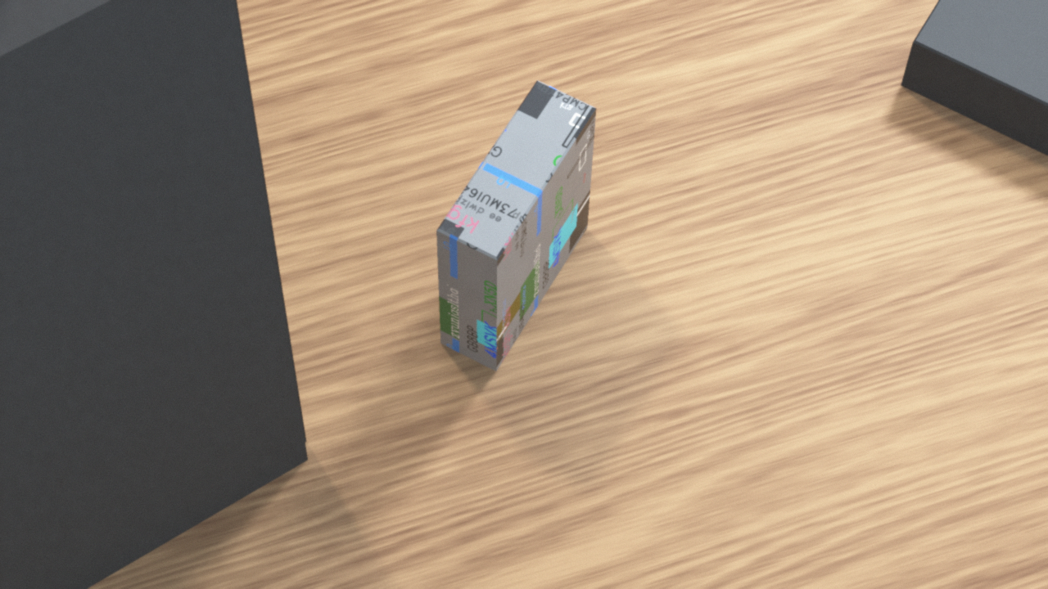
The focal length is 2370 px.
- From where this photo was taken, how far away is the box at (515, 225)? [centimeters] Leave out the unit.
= 83.2
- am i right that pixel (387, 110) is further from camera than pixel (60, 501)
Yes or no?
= Yes
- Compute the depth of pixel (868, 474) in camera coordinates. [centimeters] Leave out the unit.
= 88.5
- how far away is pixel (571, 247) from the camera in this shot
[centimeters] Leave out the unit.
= 92.3
